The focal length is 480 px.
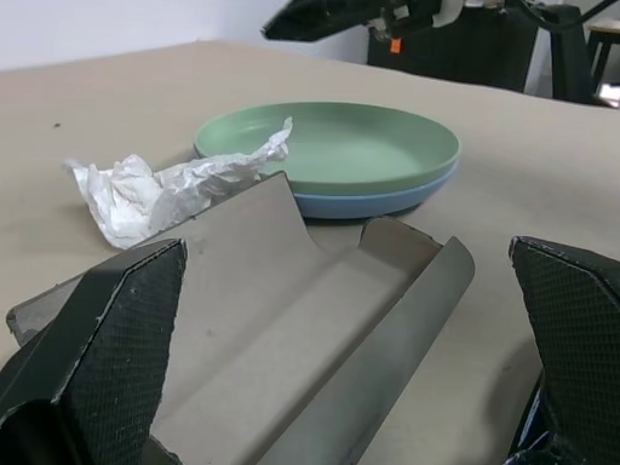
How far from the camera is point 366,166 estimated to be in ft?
1.210

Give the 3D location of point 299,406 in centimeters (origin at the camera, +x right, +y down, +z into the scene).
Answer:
(-0.4, 6.4, 17.7)

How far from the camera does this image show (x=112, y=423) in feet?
0.225

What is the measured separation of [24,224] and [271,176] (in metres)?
0.161

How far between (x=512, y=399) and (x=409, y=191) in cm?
14.2

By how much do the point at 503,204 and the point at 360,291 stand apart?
153 mm

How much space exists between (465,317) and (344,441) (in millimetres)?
103

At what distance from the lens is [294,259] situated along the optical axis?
10.05 inches

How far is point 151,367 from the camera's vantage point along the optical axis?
3.28 inches

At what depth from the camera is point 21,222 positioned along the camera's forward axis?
0.290 meters

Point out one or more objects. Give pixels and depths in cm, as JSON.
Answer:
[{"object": "light blue plate", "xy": [386, 202], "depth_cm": 29.2}]

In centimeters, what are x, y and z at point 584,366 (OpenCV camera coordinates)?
(4.4, 2.2, 7.7)

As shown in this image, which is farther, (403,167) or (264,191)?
(403,167)

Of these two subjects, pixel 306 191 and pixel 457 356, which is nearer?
pixel 457 356

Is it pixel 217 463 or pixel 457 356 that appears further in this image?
pixel 457 356

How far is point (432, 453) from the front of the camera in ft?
0.536

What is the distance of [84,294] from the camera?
0.073 meters

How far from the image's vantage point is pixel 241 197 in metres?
0.234
